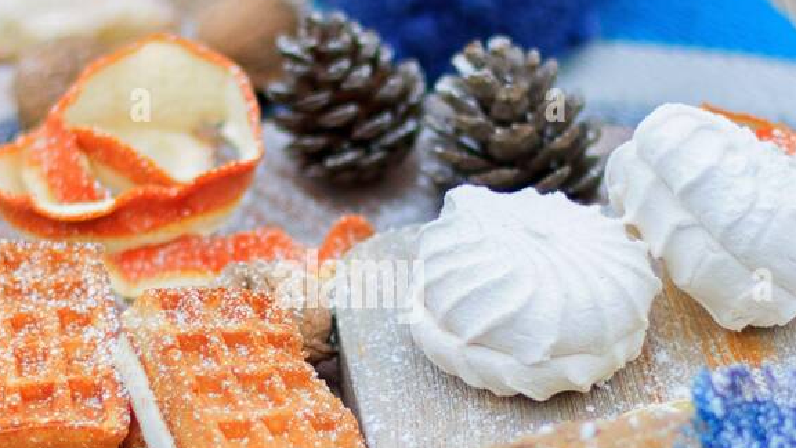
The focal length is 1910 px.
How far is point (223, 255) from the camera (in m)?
0.521
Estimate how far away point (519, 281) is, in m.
0.452
